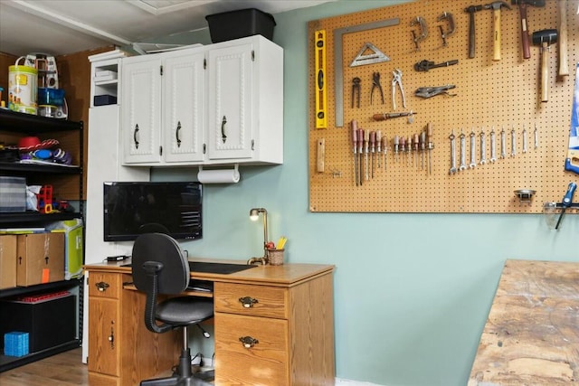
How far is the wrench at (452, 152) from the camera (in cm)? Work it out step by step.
Opposite edges: (452, 132), (452, 174)
True span across the view ≈ 23.0 cm
Span in the image = 174 - 132 = 42 px
Focal length ≈ 480 px
Depth = focal length * true span / span in the image = 480 * 23.0 / 42 = 262.9 cm
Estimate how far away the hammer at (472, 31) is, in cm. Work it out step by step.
Opposite edges: (476, 4), (468, 58)
True span across the view ≈ 29.0 cm
Span in the image = sqrt((476 - 468)^2 + (58 - 4)^2) = 55 px
Depth = focal length * true span / span in the image = 480 * 29.0 / 55 = 253.1 cm
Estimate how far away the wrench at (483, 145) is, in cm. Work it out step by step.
Opposite edges: (483, 130), (483, 164)
True span across the view ≈ 18.1 cm
Span in the image = 164 - 130 = 34 px
Depth = focal length * true span / span in the image = 480 * 18.1 / 34 = 255.5 cm
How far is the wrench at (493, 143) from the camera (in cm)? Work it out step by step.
Opposite edges: (493, 128), (492, 162)
True span across the view ≈ 17.9 cm
Span in the image = sqrt((493 - 492)^2 + (162 - 128)^2) = 34 px
Depth = focal length * true span / span in the image = 480 * 17.9 / 34 = 252.7 cm
